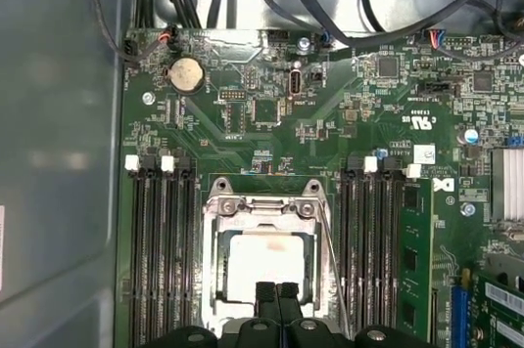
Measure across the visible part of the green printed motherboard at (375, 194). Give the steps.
Physical size ≈ 23.6 cm
Edges: (119, 191), (520, 196)
Apparent size = √((520 - 119)² + (196 - 191)²) = 401 px
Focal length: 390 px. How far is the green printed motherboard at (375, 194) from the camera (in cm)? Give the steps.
Distance = focal length · physical size / apparent size = 390 · 23.6 / 401 = 23.0 cm
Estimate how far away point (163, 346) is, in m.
0.100
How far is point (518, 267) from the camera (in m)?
0.183
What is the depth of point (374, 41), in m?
0.229
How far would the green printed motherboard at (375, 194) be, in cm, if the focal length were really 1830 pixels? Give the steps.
Distance = focal length · physical size / apparent size = 1830 · 23.6 / 401 = 107.7 cm
